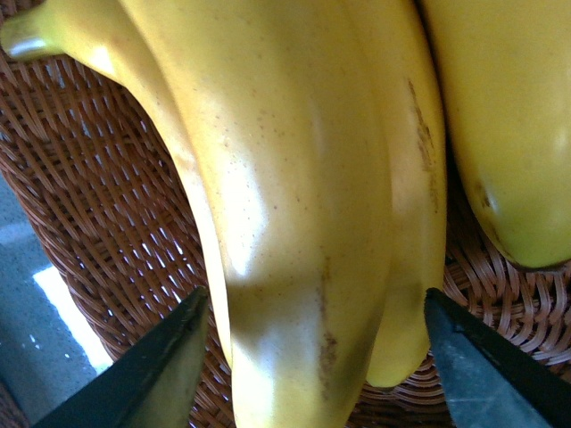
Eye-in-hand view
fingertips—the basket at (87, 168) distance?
5.4 in in a straight line.

